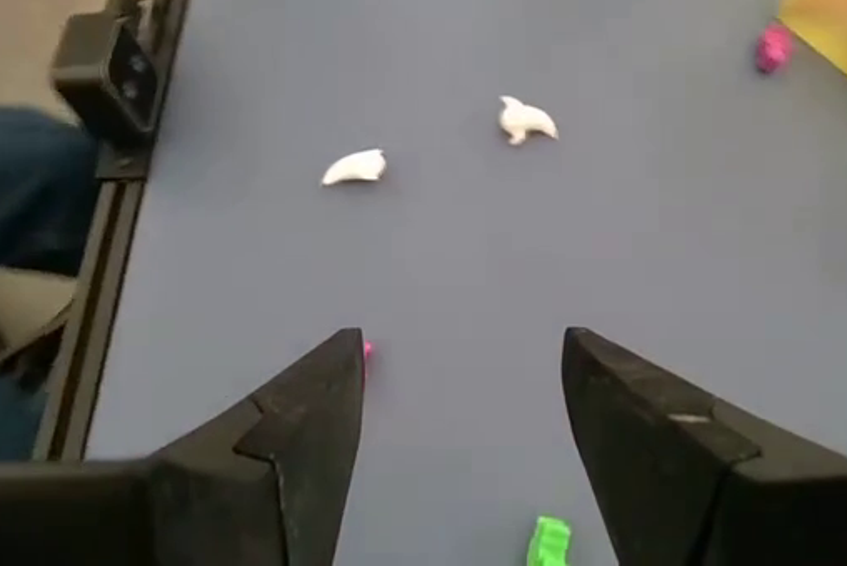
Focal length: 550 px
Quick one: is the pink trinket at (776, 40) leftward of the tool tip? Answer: no
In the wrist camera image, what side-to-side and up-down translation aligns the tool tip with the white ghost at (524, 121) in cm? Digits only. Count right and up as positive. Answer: [+4.7, +2.6]
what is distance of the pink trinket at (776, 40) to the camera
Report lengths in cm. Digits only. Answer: 32.5
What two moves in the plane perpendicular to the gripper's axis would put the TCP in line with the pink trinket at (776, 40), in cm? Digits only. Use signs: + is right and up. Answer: [+20.5, +6.8]
